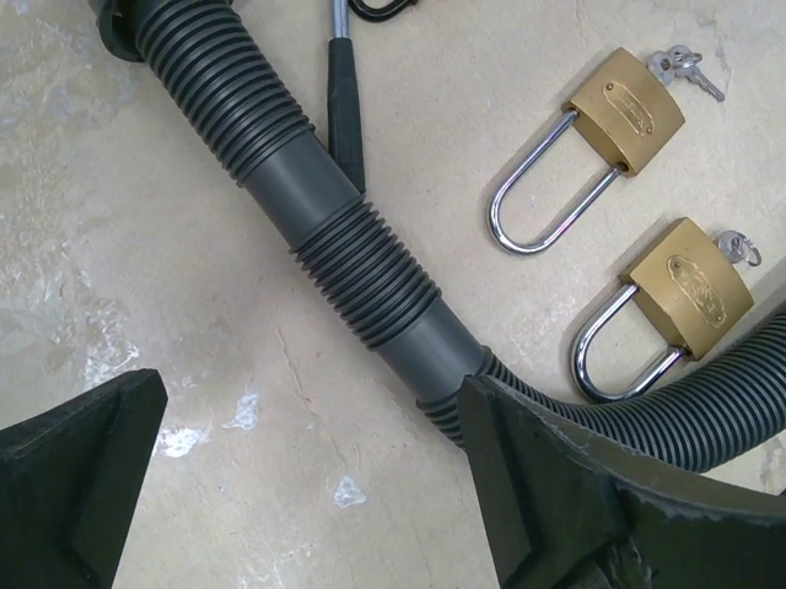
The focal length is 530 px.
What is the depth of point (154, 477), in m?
0.268
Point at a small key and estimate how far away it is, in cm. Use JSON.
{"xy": [739, 250], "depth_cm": 31.7}
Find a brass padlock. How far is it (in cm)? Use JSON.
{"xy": [685, 287], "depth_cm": 29.2}
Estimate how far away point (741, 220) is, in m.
0.318
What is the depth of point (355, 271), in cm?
23.6
